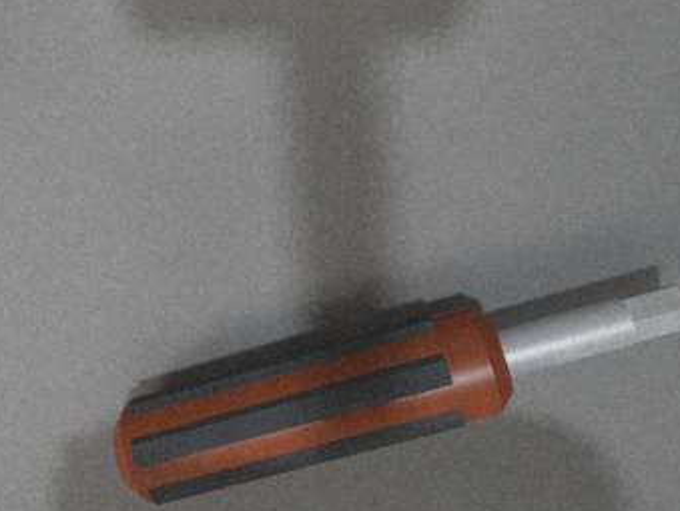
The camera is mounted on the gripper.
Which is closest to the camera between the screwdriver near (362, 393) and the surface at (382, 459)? the screwdriver near (362, 393)
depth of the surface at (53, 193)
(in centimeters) 13.7 centimeters
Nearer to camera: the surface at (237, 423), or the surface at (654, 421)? the surface at (237, 423)
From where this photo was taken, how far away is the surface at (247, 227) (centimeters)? 14.5 centimeters
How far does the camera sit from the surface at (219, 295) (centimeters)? 15.1 centimeters
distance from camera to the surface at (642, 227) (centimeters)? 15.3 centimeters
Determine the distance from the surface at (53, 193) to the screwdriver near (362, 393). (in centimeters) 6.7 centimeters
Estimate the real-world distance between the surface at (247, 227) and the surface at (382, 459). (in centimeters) 6.4 centimeters
